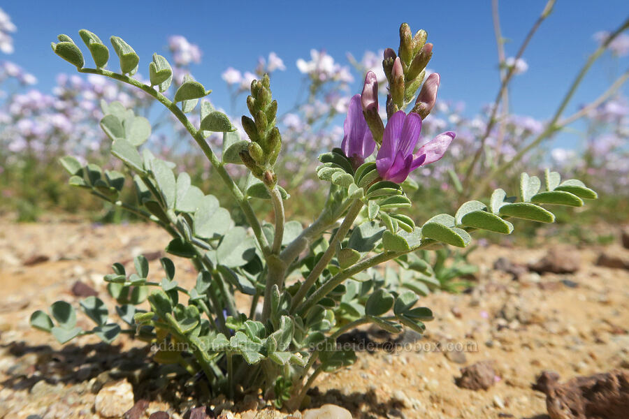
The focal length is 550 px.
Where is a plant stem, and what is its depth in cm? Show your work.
Pixel: (201, 145)
Edge pixels: (100, 68), (270, 251)
Size in pixels = √((270 − 100)² + (251 − 68)²) = 250 px
True size ≈ 5.8 cm
Depth = focal length × true size / size in pixels = 550 × 5.8 / 250 = 12.8 cm
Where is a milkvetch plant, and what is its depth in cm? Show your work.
Pixel: (278, 250)
Edge pixels: (35, 313), (593, 191)
Size in pixels = √((593 − 35)² + (313 − 191)²) = 571 px
True size ≈ 14.3 cm
Depth = focal length × true size / size in pixels = 550 × 14.3 / 571 = 13.8 cm
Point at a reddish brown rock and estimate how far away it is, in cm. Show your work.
Pixel: (558, 262)
Edge pixels: (528, 267), (580, 257)
Size in pixels = √((580 − 528)² + (267 − 257)²) = 53 px
True size ≈ 3.2 cm
Depth = focal length × true size / size in pixels = 550 × 3.2 / 53 = 33.2 cm
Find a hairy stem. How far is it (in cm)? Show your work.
Pixel: (328, 252)
Edge pixels: (291, 311), (360, 200)
Size in pixels = √((360 − 291)² + (311 − 200)²) = 131 px
True size ≈ 3.0 cm
Depth = focal length × true size / size in pixels = 550 × 3.0 / 131 = 12.6 cm
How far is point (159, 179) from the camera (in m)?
0.141
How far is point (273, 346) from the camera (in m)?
0.123
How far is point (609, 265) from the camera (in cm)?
36.5
